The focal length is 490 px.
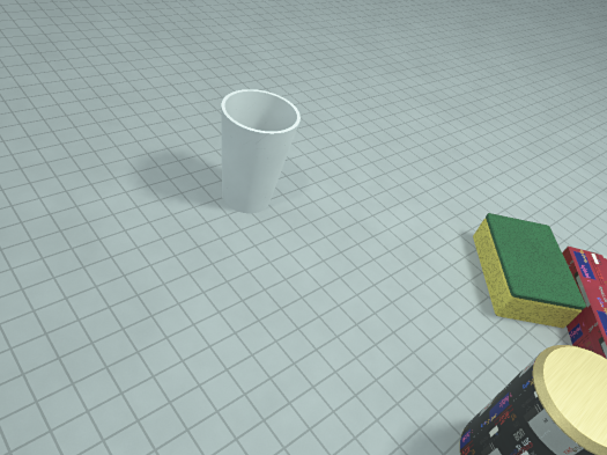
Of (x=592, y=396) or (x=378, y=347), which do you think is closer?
(x=592, y=396)

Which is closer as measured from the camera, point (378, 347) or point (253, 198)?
point (378, 347)

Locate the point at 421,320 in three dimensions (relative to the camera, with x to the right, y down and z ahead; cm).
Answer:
(10.8, 8.5, 44.8)

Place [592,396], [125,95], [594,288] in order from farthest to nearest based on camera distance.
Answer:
[125,95] → [594,288] → [592,396]

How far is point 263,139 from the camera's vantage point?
0.43 meters

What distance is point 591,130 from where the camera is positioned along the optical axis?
0.83m

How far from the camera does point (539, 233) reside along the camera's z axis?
0.52 m

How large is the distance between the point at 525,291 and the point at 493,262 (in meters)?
0.05

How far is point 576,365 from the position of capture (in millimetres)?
302

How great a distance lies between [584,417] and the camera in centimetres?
27.5

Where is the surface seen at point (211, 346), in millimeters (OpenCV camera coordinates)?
(-72, 93, 380)

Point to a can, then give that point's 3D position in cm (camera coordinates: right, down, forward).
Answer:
[555,432], at (14.2, 11.6, 27.5)

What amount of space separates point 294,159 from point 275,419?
0.32m

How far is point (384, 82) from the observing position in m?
0.79

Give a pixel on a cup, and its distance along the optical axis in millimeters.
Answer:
(254, 148), 435 millimeters

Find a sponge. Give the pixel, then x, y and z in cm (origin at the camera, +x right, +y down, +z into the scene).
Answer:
[526, 272], at (21.3, 4.3, 47.1)

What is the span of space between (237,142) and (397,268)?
0.20 m

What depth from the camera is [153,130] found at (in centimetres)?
56.6

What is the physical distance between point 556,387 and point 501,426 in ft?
0.16

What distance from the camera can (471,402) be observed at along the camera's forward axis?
396 mm
